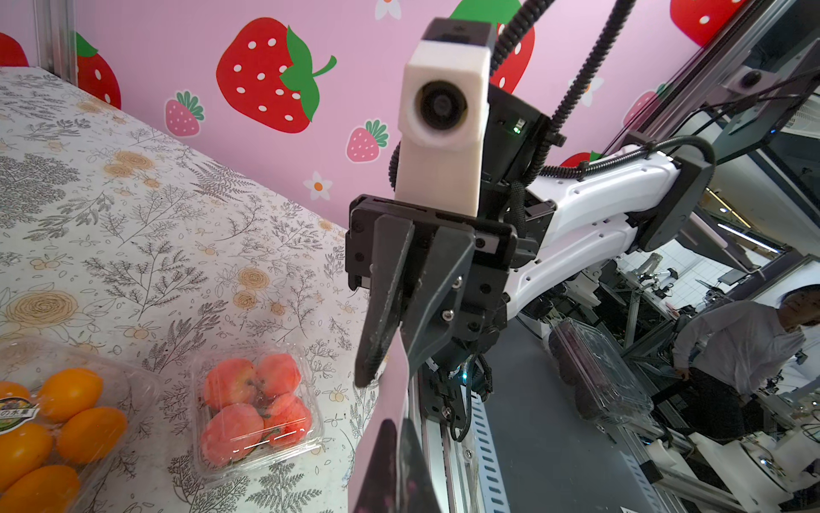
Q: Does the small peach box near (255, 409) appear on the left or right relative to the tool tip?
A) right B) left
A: B
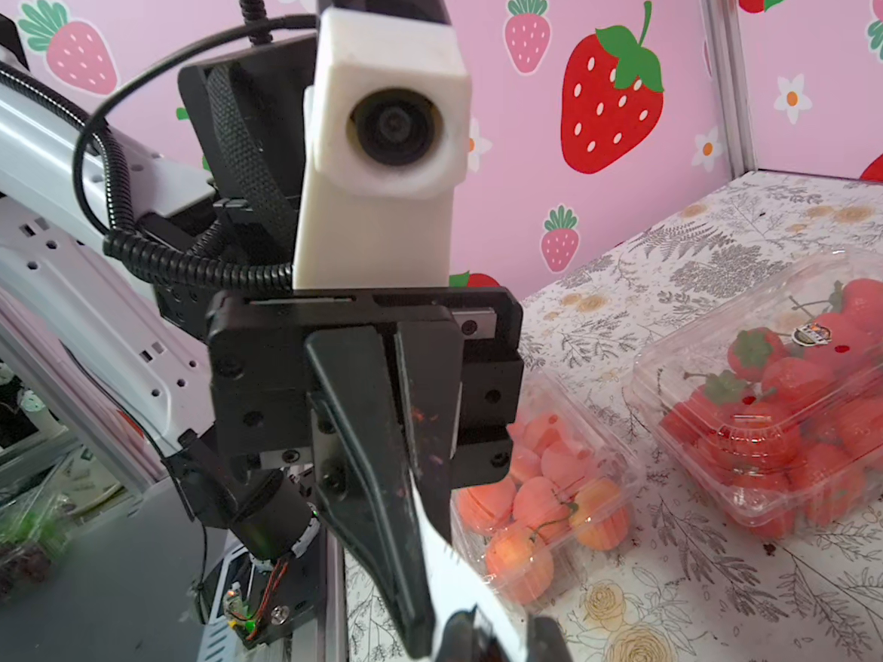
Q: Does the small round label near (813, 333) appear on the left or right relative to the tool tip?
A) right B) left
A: A
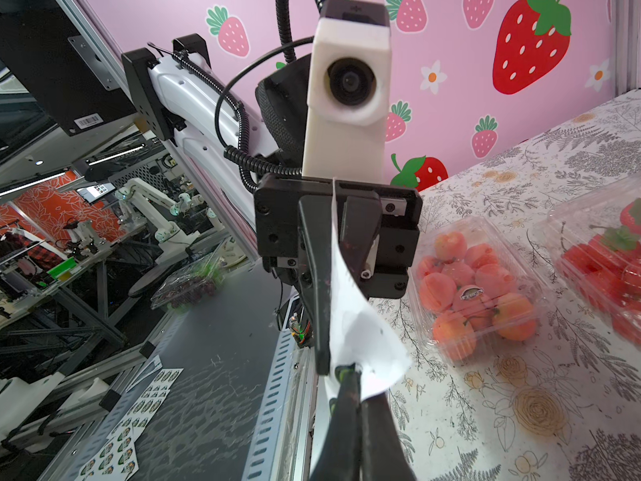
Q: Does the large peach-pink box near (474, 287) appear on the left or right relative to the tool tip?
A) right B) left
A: A
